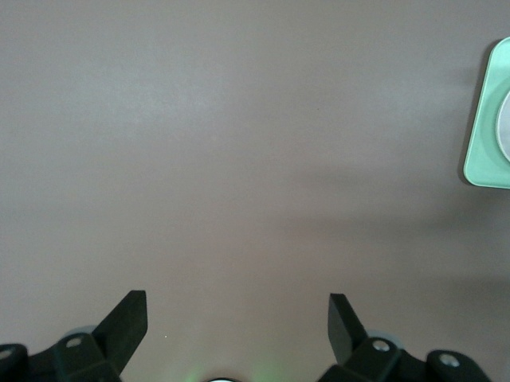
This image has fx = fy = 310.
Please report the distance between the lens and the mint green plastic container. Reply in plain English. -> The camera is 22.9 inches from the mint green plastic container.
